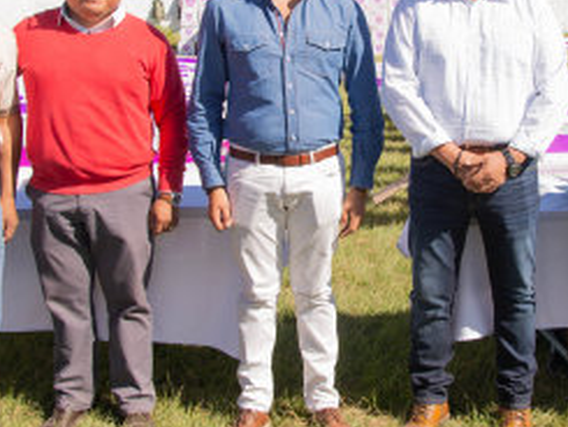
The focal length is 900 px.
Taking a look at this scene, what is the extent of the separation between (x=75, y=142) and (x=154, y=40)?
51 centimetres

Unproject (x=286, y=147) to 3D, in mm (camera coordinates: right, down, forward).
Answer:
(10, -249, 3361)

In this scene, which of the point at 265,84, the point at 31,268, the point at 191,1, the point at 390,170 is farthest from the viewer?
the point at 191,1

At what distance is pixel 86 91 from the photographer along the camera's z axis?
11.2 feet

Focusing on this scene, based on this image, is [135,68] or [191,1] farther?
[191,1]

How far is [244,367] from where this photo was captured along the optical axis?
3699mm

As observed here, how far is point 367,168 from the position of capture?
3429mm

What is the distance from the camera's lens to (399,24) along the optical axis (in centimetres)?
337

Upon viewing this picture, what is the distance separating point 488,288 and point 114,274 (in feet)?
5.02

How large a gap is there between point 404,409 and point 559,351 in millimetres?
801

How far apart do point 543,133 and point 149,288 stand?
1.82 meters

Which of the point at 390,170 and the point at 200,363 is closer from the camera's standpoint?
the point at 200,363

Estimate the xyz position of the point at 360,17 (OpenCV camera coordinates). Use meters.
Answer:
(0.30, -0.78, 3.52)

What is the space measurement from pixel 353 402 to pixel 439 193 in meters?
1.14

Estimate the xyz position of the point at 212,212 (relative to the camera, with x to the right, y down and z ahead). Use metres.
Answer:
(-0.27, -0.01, 3.48)

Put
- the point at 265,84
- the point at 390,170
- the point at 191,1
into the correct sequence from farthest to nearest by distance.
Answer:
1. the point at 191,1
2. the point at 390,170
3. the point at 265,84

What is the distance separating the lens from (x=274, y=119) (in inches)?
132

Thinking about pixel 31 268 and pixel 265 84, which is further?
pixel 31 268

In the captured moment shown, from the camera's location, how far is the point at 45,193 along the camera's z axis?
353 centimetres

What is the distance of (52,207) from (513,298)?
1.81 meters

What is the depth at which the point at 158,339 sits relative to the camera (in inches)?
160

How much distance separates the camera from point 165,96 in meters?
3.57

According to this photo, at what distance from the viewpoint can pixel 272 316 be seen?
12.0 feet
